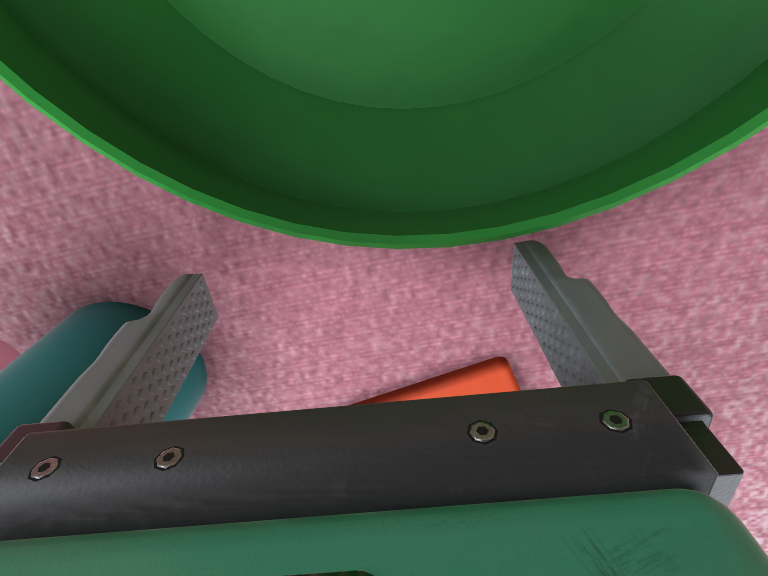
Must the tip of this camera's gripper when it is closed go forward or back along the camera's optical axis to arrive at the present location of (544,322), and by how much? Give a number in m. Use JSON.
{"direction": "back", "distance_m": 0.036}

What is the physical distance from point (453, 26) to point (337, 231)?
75mm

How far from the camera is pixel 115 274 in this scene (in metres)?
0.19

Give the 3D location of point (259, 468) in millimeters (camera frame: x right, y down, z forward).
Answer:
(-19, 28, 69)

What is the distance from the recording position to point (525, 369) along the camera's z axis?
7.92 inches

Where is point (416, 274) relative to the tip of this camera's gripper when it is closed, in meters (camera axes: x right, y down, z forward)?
(0.022, -0.003, 0.016)

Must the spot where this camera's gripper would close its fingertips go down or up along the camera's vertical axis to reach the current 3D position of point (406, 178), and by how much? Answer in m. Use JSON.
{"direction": "up", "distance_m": 0.033}

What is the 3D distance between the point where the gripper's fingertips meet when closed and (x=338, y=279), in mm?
22

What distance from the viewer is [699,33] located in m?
0.12

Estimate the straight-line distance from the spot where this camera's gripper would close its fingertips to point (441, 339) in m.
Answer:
0.05

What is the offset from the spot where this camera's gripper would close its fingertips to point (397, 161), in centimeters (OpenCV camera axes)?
(1.3, -3.8, -2.0)

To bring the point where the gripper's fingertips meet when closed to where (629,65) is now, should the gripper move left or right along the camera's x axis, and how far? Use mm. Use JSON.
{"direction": "right", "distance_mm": 81}

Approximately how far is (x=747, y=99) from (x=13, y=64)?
0.592ft

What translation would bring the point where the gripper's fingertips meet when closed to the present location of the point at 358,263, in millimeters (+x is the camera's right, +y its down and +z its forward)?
(-1, -7, 15)

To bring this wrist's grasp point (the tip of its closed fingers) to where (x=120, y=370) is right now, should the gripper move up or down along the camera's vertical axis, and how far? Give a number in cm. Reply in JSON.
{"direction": "down", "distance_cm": 2.4}

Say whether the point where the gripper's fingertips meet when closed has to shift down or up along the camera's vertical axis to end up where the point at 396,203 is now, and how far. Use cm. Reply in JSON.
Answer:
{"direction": "up", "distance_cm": 2.4}

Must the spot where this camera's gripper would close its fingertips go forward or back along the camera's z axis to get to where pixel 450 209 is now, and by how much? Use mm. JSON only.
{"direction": "back", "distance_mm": 25}

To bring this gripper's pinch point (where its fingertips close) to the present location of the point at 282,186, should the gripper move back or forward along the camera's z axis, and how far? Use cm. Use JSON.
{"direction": "back", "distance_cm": 2.4}

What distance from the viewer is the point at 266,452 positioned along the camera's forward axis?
71 millimetres

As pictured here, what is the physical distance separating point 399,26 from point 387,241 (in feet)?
0.23
